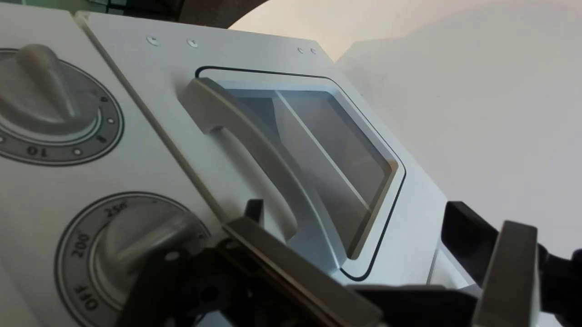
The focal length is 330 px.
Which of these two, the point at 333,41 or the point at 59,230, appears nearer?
the point at 59,230

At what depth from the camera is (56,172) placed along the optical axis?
121mm

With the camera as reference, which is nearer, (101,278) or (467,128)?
(101,278)

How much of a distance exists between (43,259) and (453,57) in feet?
1.423

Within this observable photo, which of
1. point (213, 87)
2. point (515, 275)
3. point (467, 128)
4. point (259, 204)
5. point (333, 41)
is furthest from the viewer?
point (333, 41)

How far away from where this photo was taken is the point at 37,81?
12.6 centimetres

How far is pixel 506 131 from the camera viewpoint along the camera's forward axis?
0.388m

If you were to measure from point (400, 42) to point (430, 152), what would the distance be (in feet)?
0.485

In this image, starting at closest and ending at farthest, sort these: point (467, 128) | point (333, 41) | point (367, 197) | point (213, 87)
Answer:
point (213, 87), point (367, 197), point (467, 128), point (333, 41)

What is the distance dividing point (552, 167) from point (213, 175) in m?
0.388

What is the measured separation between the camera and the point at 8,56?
0.430 feet

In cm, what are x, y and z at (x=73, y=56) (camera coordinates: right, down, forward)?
(-10.1, -5.0, 15.4)

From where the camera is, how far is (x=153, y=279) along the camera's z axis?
9.0 centimetres

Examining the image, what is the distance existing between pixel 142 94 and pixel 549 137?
1.351 ft

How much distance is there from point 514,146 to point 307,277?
395 millimetres

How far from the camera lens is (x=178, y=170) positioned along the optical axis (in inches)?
6.12

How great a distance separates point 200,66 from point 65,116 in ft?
0.342

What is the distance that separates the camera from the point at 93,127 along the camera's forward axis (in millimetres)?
139

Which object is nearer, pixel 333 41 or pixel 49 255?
pixel 49 255

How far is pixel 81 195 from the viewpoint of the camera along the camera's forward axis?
12.2 centimetres

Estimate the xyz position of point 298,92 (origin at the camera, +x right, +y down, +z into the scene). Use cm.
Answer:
(0.6, -6.9, 31.7)

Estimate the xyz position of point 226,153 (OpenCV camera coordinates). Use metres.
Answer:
(-0.036, -0.007, 0.181)

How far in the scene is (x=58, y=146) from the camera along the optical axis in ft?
0.411
